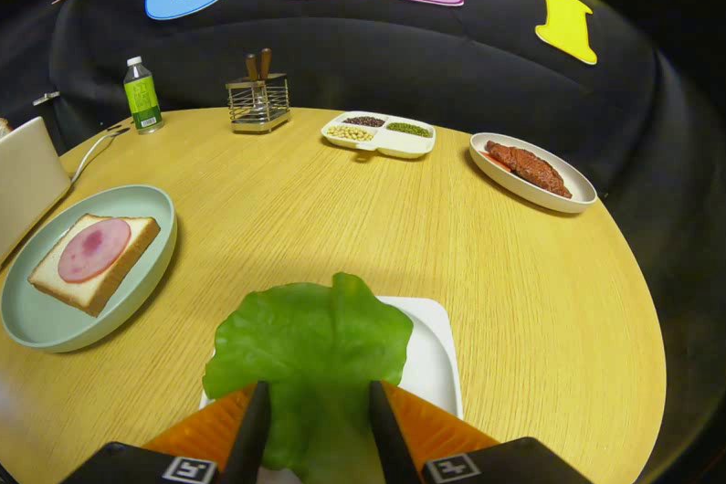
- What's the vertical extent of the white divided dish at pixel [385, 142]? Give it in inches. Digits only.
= 0.9
